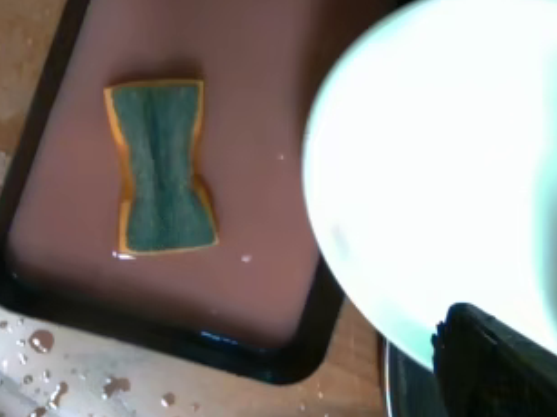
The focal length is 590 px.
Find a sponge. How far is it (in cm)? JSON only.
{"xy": [155, 106], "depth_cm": 31.1}
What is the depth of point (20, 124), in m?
0.328
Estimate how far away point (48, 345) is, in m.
0.330
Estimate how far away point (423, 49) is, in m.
0.244
